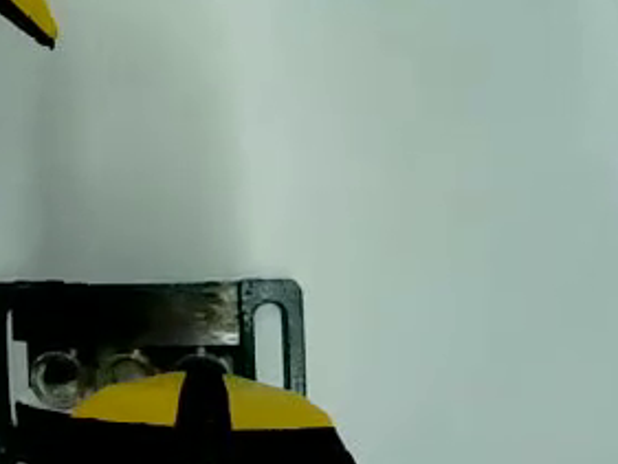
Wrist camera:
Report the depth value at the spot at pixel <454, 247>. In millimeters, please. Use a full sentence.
By my estimate, the spot at pixel <454, 247> is 225 millimetres from the camera.
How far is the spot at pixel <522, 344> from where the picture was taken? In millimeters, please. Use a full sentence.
In camera coordinates, the spot at pixel <522, 344> has a depth of 227 millimetres.
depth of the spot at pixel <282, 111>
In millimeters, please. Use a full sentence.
From the lens, the spot at pixel <282, 111> is about 215 millimetres away.
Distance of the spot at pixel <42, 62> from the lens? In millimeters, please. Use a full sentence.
From the lens, the spot at pixel <42, 62> is about 192 millimetres away.
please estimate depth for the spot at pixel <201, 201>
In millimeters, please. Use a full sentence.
By my estimate, the spot at pixel <201, 201> is 201 millimetres from the camera.
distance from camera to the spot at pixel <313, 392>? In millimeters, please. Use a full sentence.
Seen from the camera, the spot at pixel <313, 392> lies at a depth of 201 millimetres.
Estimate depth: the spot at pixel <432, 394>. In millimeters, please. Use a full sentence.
The distance from the camera to the spot at pixel <432, 394> is 213 millimetres.
